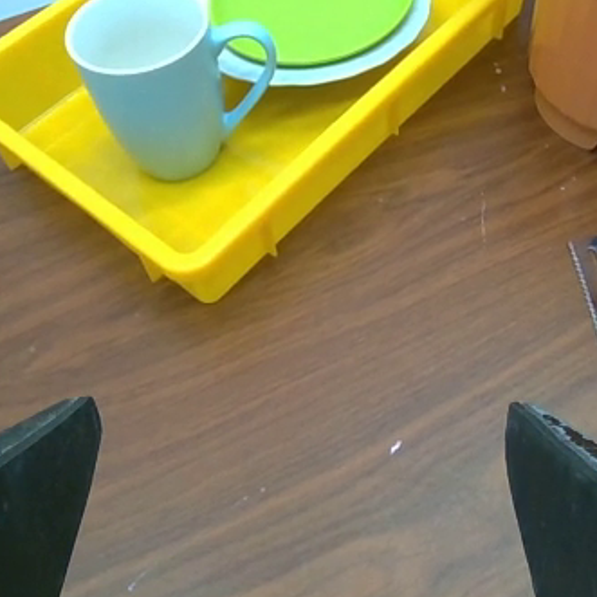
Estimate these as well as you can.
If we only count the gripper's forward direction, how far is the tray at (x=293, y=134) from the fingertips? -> Around 33.3 cm forward.
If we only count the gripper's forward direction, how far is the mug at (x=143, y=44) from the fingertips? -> Around 31.9 cm forward.
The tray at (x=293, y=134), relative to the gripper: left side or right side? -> The tray at (x=293, y=134)? left.
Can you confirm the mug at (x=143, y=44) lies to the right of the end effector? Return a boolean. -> False
